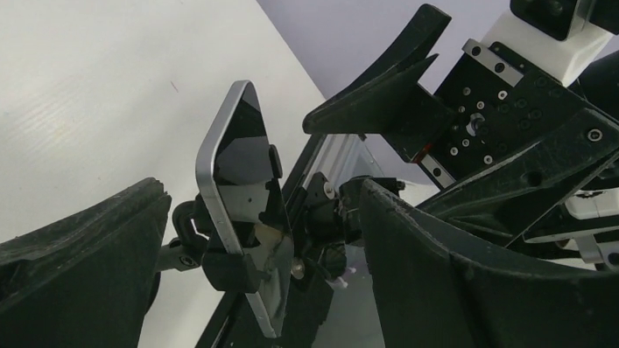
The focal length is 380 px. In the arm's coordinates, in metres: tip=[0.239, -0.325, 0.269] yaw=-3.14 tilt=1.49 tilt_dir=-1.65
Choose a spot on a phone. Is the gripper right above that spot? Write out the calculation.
Phone: pixel (238, 173)
Going straight down, the gripper lands at: (231, 197)
Error right in the picture ≈ 0.006 m
Error up in the picture ≈ 0.015 m
Picture right, in the arm's axes = (cos(yaw), sin(yaw)) = (cos(-3.14), sin(-3.14)) = (-1.000, -0.002)
Picture up, in the arm's axes = (-sin(yaw), cos(yaw)) = (0.002, -1.000)
Move = error right × picture right + error up × picture up = 0.006 × (-1.000, -0.002) + 0.015 × (0.002, -1.000) = (-0.006, -0.015) m
Target = tip + move = (0.239, -0.325) + (-0.006, -0.015) = (0.233, -0.340) m
Length of the move = √((-0.006)² + (-0.015)²) = 0.016 m
Lined up (within 0.02 m)? 0.016 < 0.02, so yes
